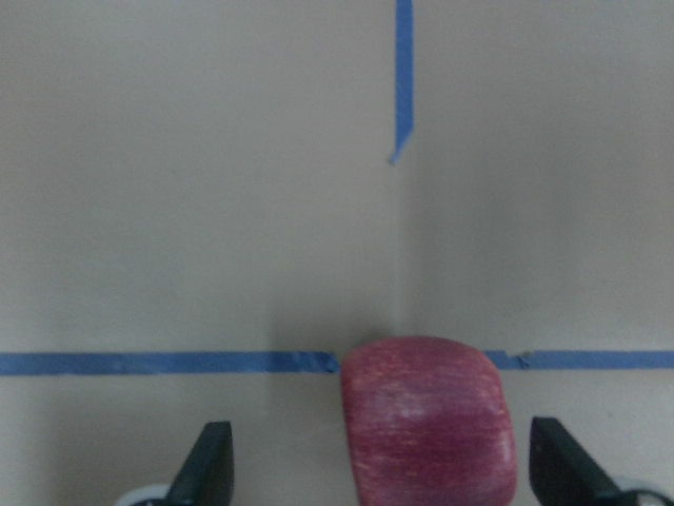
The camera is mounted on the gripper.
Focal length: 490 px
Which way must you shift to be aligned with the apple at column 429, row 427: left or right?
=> right
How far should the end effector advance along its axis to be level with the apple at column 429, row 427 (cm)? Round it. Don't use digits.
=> two centimetres
